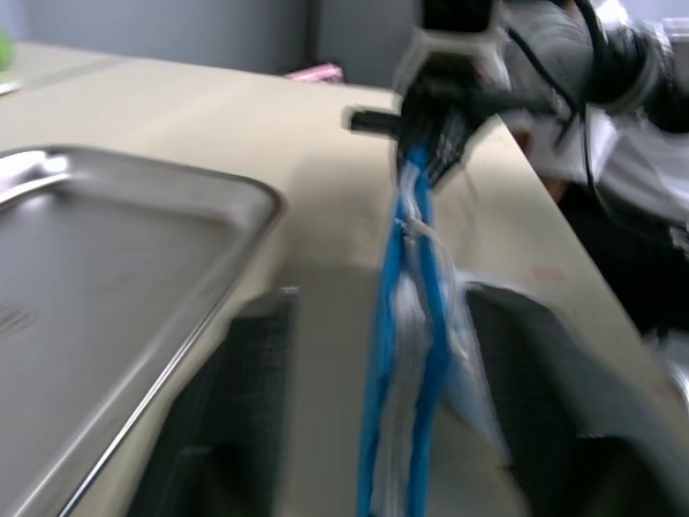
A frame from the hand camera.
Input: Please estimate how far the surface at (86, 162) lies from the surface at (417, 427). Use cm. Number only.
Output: 31.9
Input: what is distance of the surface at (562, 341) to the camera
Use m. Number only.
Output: 0.071
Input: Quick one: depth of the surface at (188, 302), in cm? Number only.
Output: 22.0
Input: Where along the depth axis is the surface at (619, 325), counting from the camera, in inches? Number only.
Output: 10.0
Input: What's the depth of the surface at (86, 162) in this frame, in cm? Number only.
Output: 32.8
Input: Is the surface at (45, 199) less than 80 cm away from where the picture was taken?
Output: yes
